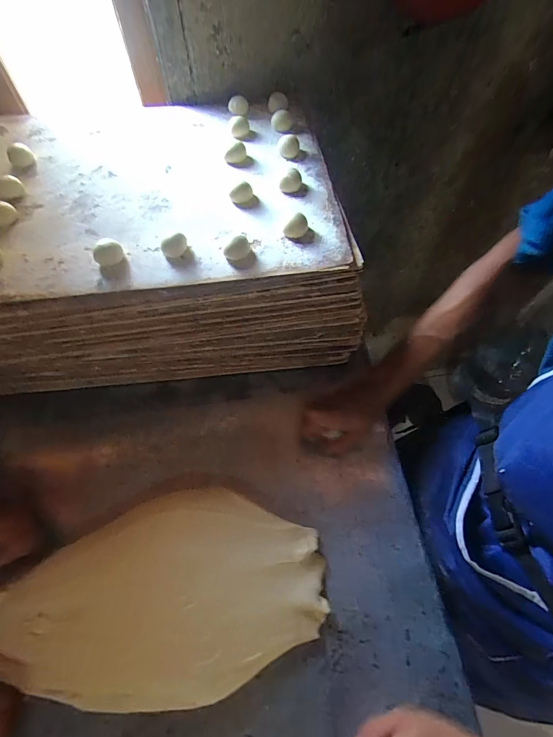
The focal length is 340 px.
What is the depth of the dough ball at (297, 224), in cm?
42.2
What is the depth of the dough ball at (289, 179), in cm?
46.9
